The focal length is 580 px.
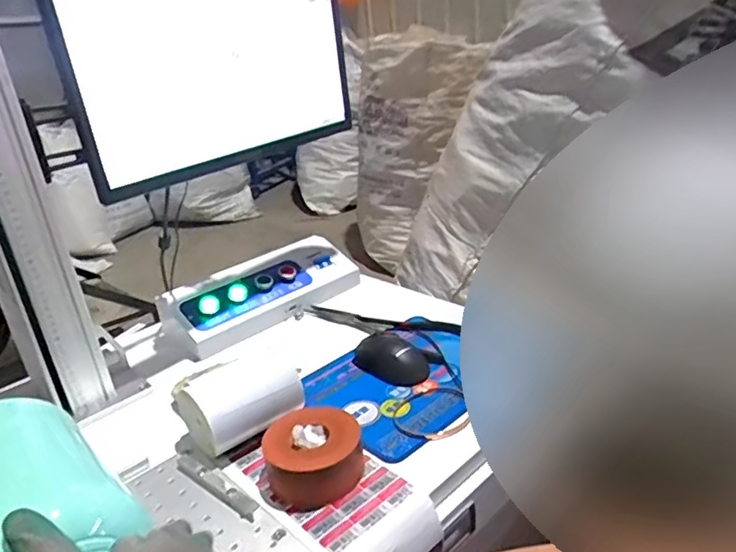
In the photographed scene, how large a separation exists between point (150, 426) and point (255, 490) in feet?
0.628

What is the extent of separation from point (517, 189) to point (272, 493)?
31.98 inches

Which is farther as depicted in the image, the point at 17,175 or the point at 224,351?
the point at 224,351

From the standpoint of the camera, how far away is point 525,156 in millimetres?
1158

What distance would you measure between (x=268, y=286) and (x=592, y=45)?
3.233 feet

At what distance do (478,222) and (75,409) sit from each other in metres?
0.827

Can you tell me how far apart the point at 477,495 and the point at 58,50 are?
64.4 centimetres

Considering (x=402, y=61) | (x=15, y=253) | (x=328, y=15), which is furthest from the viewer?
(x=402, y=61)

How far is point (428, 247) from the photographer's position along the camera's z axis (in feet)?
4.130

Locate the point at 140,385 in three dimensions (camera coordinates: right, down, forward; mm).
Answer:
(-304, 146, 771)

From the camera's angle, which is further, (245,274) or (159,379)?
(245,274)

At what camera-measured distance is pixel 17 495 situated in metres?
0.433

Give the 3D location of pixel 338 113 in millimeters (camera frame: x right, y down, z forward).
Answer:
(-49, -273, 972)

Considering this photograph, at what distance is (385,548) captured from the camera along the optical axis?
520 millimetres

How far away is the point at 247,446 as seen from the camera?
2.162 feet

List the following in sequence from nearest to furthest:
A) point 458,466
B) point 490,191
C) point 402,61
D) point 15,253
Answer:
point 458,466 < point 15,253 < point 490,191 < point 402,61

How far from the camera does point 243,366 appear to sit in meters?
0.750

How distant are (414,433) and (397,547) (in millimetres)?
136

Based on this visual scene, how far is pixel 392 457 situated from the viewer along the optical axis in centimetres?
60.6

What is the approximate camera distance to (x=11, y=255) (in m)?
0.633

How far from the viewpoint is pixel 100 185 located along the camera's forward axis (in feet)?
2.207

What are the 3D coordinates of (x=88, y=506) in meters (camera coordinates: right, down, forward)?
(-0.199, 0.165, 0.412)

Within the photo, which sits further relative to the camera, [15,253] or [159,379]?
[159,379]
